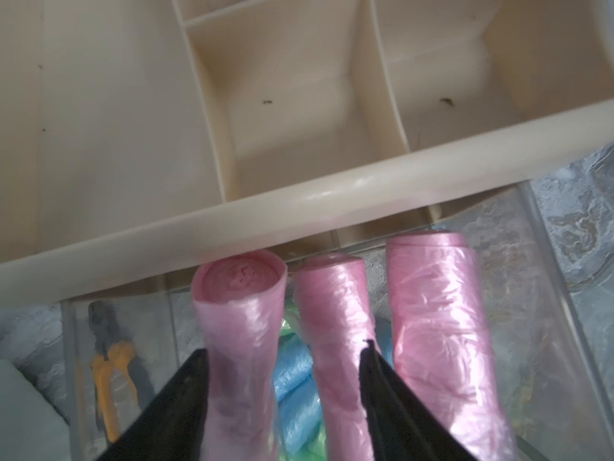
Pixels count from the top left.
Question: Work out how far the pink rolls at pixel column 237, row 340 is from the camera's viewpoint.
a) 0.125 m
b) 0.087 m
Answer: b

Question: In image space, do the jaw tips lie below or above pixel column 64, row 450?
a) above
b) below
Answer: a

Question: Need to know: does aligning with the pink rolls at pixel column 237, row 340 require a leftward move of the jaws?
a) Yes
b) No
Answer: a

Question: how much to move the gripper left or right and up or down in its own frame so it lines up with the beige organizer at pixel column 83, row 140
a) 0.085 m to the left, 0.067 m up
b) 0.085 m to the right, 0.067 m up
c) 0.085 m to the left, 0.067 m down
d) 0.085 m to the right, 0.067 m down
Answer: a

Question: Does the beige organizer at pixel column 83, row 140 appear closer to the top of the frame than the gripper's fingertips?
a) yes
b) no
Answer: a

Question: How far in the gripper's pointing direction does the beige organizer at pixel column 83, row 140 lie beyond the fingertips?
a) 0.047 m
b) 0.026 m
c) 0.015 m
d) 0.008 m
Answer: a

